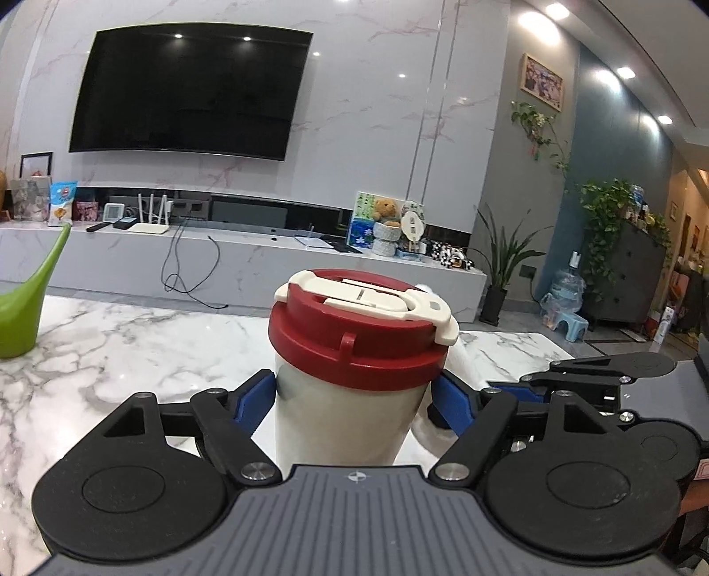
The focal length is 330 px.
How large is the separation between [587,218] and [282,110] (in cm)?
233.7

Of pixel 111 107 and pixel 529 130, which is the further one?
pixel 529 130

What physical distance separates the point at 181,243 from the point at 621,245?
9.847 ft

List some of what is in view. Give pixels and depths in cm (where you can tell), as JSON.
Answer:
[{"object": "green watering can", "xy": [27, 301]}, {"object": "cream tumbler", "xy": [346, 417], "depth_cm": 11.5}, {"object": "cloth", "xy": [457, 359]}, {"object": "red lid", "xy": [355, 346], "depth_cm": 10.5}]

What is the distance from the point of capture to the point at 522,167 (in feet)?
6.11

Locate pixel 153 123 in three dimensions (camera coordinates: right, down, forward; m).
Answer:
(-0.962, -0.820, 1.191)

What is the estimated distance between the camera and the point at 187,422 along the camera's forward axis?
8.6 cm

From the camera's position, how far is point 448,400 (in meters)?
0.12

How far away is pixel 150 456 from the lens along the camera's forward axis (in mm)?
56

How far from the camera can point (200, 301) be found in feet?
4.61

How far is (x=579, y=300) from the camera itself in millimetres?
2019

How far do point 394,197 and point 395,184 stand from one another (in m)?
0.08

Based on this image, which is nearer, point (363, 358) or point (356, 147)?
point (363, 358)

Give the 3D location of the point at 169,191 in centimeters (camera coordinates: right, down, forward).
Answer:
(-92.8, -52.5, 140.3)

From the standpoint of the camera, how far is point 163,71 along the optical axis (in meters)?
1.10

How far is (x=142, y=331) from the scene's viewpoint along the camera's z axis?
1.296ft

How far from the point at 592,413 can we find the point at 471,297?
179.9 centimetres

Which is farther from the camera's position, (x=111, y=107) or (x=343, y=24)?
(x=343, y=24)
